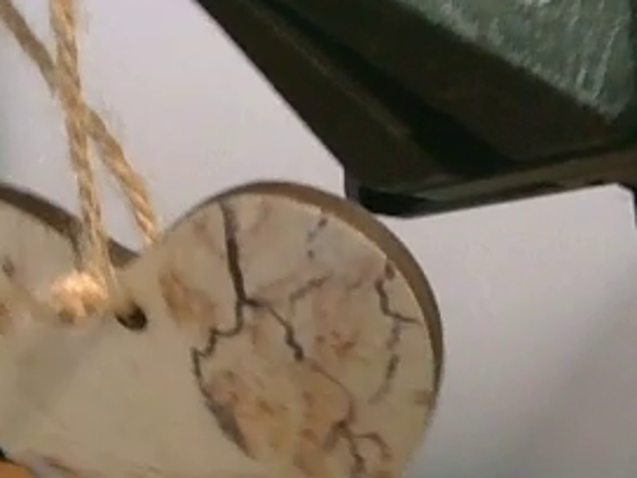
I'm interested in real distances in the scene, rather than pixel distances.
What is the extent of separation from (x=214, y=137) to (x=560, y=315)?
34.7 cm

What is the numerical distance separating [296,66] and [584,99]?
0.121ft

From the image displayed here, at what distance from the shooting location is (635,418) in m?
0.762

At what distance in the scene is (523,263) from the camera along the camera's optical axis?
76.6cm

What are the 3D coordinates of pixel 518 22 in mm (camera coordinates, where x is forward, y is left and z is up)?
(107, -24, 25)

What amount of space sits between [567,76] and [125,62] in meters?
0.788

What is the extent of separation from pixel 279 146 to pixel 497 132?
0.711 meters

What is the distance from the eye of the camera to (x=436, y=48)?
0.107 m

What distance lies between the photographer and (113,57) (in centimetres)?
85.8

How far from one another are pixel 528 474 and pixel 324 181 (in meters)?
0.320

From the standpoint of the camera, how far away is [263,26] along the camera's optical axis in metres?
0.114

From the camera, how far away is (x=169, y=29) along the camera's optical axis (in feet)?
2.729

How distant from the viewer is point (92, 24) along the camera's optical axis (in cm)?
85.7

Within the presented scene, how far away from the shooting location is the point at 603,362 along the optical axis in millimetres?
761

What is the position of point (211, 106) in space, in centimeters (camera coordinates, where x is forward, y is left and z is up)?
(83.7, 9.5, 11.9)

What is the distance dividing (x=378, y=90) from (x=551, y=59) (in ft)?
0.077

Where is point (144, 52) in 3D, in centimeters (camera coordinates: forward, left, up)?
(84.6, 15.7, 16.8)

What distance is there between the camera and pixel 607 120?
110 millimetres
